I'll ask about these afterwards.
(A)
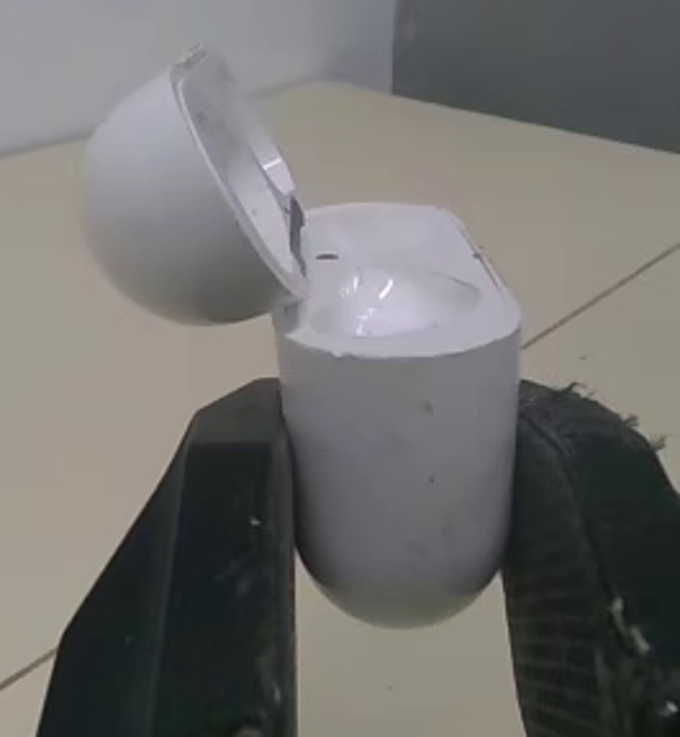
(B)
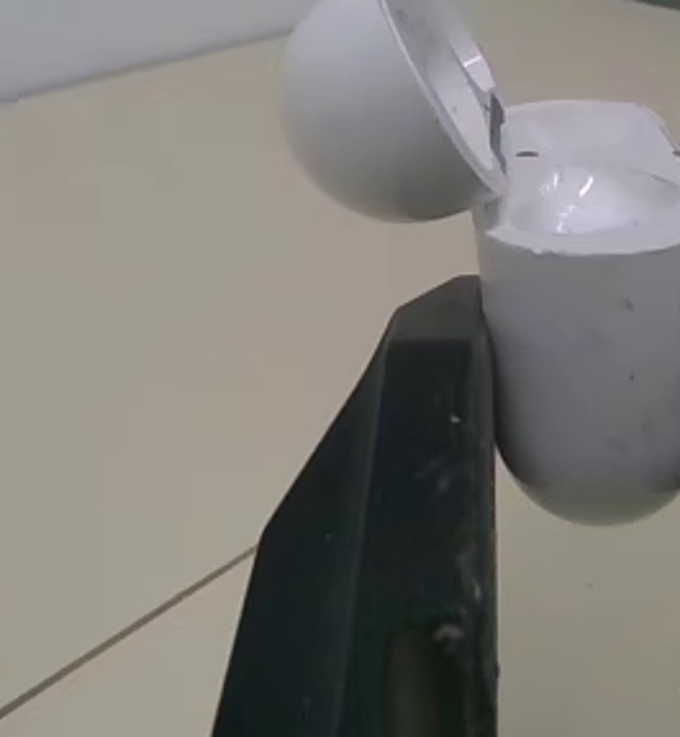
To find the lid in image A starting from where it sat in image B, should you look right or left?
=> left
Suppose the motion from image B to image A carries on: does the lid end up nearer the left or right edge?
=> left
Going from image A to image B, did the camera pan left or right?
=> left
